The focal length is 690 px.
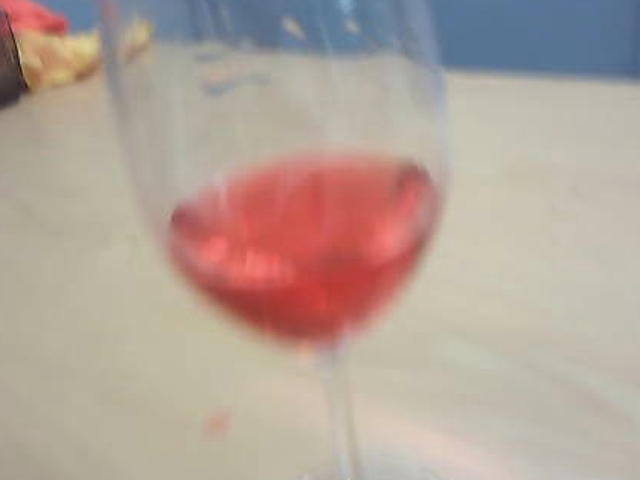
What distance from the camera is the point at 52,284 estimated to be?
0.439m

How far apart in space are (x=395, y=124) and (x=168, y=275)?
0.237 meters

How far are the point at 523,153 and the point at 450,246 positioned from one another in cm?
12.9

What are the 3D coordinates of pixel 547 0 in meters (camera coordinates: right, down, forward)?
(0.544, -0.571, 1.681)

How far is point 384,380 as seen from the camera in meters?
0.312

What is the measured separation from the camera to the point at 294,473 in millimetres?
272

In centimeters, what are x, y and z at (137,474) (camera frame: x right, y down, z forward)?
(-7.6, 9.8, 28.6)

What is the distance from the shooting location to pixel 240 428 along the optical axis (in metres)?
0.299

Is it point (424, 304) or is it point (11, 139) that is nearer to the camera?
point (424, 304)

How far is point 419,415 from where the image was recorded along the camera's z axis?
0.289 meters

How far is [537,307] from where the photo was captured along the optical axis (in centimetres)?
33.9

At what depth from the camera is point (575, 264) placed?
365mm

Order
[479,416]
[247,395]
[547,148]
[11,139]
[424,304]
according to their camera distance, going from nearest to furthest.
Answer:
1. [479,416]
2. [247,395]
3. [424,304]
4. [547,148]
5. [11,139]

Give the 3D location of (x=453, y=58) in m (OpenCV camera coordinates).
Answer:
(0.363, -0.494, 1.907)

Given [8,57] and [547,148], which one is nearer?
[547,148]

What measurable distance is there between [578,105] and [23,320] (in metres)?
0.430

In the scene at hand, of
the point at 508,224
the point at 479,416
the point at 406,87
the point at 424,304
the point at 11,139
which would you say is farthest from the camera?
the point at 11,139

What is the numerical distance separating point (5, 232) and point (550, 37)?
4.999 feet

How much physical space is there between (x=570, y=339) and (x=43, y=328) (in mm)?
284

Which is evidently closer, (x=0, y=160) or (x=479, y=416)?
(x=479, y=416)

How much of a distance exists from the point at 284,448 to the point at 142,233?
24.2 cm

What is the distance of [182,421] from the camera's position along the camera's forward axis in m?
0.309

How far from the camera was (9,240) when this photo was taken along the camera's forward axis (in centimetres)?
50.7
